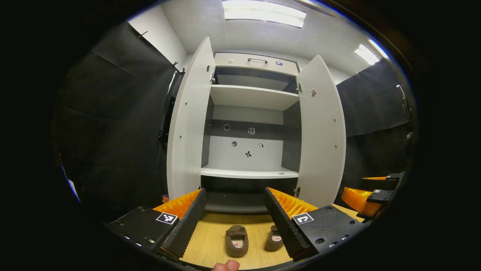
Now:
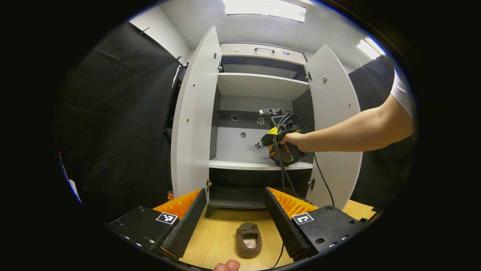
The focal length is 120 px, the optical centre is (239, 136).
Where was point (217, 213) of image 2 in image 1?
[208, 216]
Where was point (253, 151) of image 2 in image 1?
[243, 160]
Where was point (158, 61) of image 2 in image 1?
[155, 67]
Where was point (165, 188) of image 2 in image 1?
[160, 191]
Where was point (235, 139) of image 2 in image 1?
[226, 148]
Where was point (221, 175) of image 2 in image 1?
[212, 182]
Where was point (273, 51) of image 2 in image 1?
[265, 61]
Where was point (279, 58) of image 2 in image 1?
[271, 69]
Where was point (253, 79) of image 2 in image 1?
[244, 91]
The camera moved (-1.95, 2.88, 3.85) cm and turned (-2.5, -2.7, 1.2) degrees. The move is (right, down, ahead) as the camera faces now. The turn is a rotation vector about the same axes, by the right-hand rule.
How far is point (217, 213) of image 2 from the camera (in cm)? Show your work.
Match in image 1: (208, 216)
Lens distortion: too large to triangulate
Estimated depth ≈ 46.9 cm
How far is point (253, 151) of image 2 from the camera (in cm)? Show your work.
Match in image 1: (243, 160)
Lens distortion: small
Without the rotation = (243, 160) rotated by (2.5, 2.7, -1.2) degrees = (249, 155)
Parallax in x = 249 - 253 = -4 px, too small to triangulate
Estimated depth ≈ 75.7 cm
